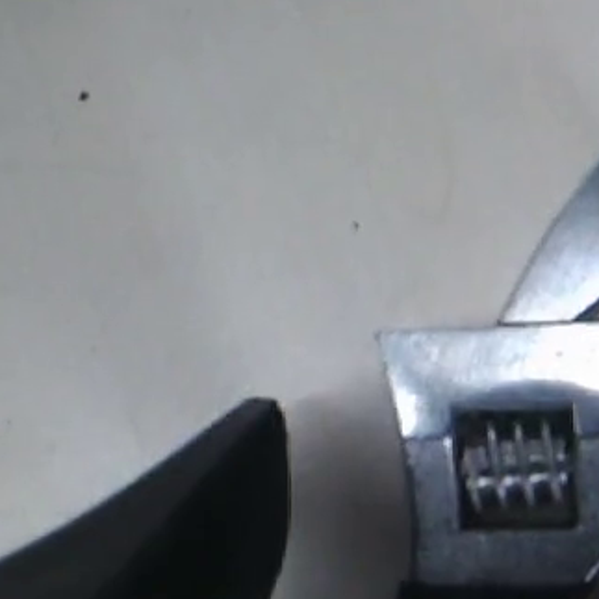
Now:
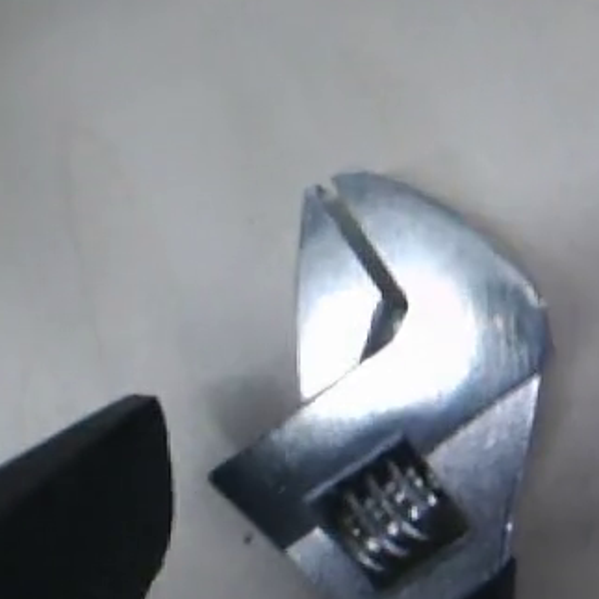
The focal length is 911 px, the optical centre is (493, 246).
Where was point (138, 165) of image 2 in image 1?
out of view
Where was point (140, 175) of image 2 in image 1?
out of view
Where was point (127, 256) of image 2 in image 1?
out of view
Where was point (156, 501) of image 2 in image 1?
on the gripper
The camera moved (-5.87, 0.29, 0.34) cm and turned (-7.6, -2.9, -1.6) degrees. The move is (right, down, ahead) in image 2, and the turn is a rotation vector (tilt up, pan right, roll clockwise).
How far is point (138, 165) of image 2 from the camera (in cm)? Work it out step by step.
Match in image 1: out of view, so can't triangulate
Depth ≈ 13.8 cm
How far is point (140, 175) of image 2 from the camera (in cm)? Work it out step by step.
Match in image 1: out of view, so can't triangulate
Depth ≈ 13.8 cm
